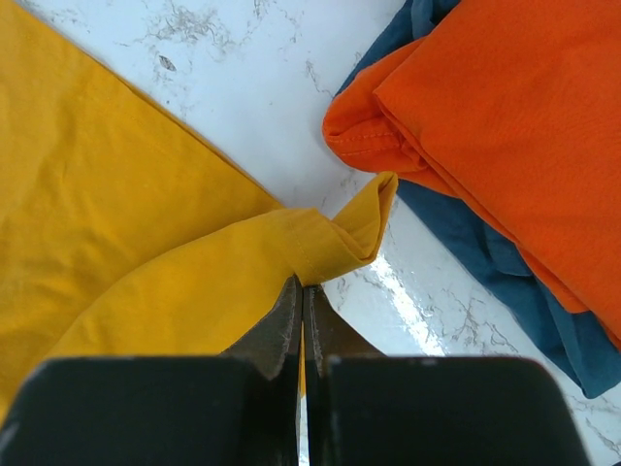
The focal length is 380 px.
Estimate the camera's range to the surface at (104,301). 9.2 inches
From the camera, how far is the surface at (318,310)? 4.2 inches
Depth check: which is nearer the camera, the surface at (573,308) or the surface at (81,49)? the surface at (573,308)
